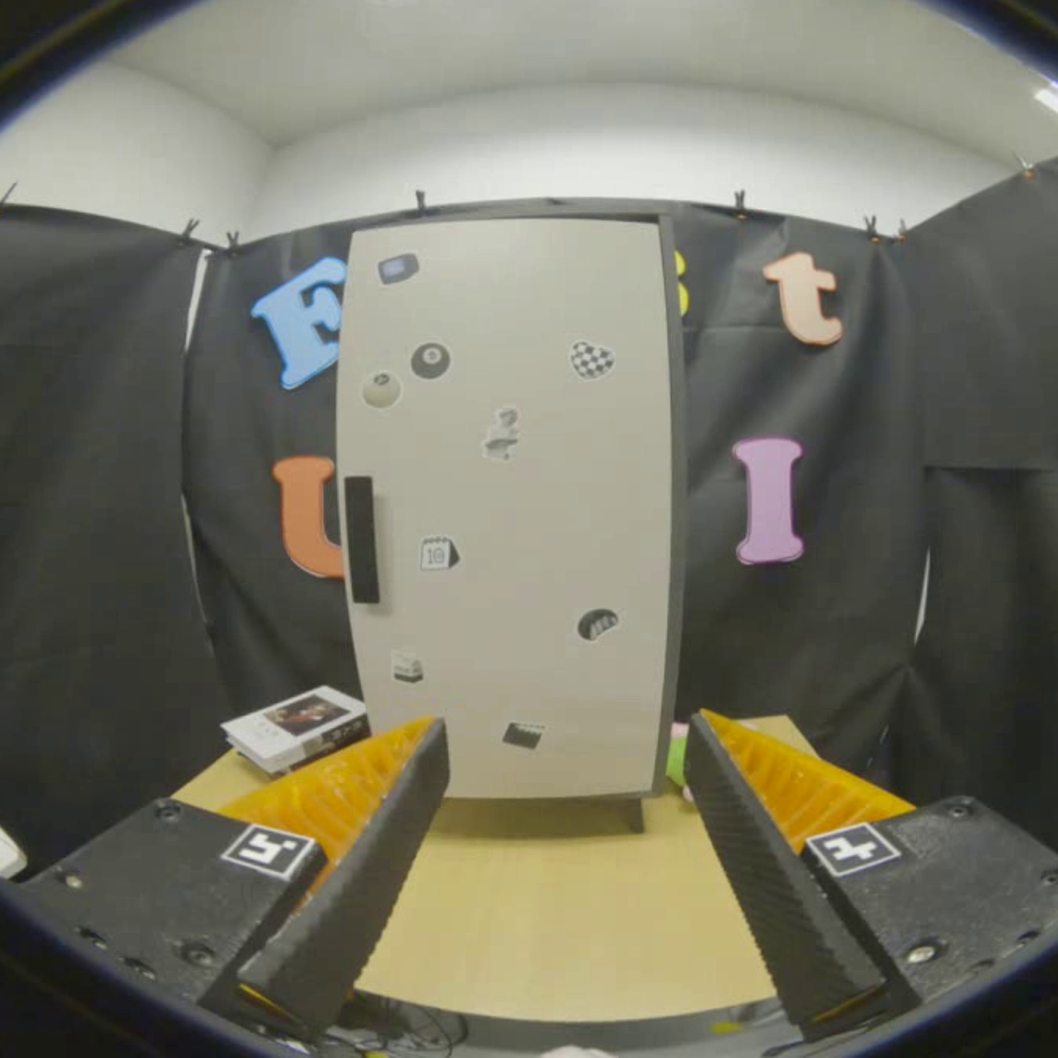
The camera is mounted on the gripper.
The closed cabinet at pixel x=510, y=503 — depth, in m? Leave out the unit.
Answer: 0.550
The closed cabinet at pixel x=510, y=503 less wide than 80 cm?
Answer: Yes.
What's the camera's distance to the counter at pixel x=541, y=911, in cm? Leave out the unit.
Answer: 47.5
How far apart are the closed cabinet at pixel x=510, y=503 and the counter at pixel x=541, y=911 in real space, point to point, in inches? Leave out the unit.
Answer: 22.9
